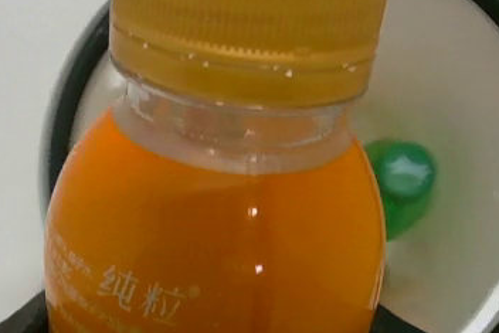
* **L/R offset to the bottle at pixel (x=216, y=245):** 0.3 centimeters right
* **lateral move to align with the gold cap:** 0.6 centimeters right
